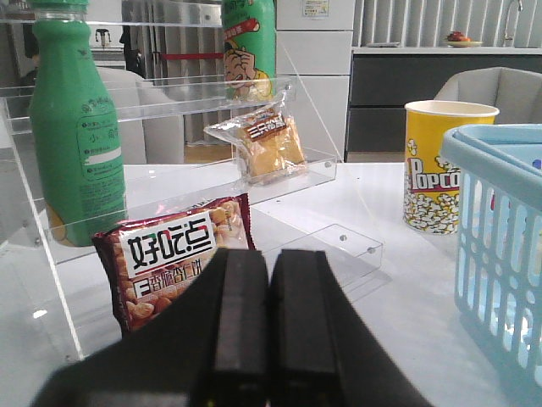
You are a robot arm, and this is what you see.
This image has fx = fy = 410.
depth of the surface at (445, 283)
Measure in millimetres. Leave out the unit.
482
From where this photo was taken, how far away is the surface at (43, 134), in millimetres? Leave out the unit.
323
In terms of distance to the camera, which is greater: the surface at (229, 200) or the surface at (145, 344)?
surface at (229, 200)
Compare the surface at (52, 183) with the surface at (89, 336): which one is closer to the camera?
surface at (52, 183)
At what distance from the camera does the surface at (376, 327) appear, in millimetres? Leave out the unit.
410
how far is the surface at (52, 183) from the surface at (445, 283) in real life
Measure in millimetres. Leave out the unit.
419
